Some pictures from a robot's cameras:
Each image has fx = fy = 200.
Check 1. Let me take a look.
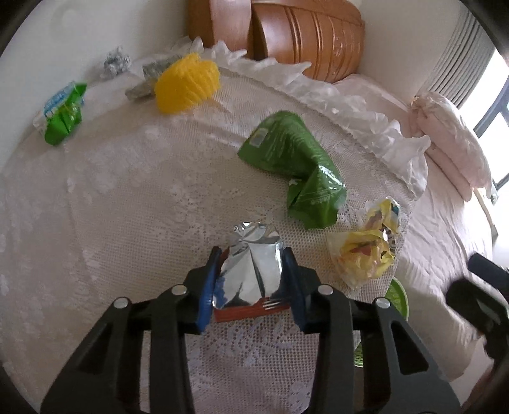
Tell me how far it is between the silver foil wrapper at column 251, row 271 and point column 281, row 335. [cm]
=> 5.9 cm.
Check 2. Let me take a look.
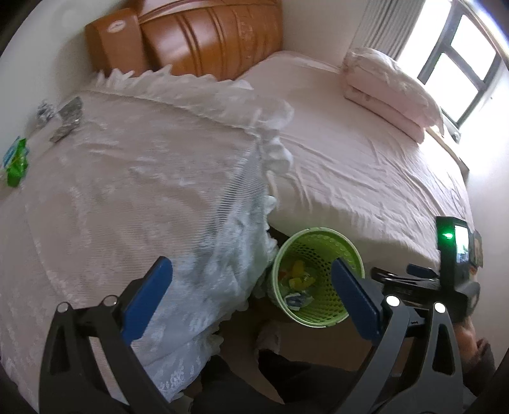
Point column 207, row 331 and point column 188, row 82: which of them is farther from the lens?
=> Point column 207, row 331.
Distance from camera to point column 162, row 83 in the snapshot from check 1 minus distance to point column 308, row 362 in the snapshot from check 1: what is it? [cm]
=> 6.6 cm.
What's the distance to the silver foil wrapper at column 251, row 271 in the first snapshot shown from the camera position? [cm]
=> 10.2 cm.
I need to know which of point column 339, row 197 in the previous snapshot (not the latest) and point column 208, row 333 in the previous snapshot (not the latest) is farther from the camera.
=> Point column 339, row 197 in the previous snapshot (not the latest).
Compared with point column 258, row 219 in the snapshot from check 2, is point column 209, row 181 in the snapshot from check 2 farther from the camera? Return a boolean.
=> False
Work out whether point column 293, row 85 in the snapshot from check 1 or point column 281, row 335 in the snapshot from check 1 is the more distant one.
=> Point column 293, row 85 in the snapshot from check 1.
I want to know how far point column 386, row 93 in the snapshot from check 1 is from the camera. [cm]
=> 107.3 cm.
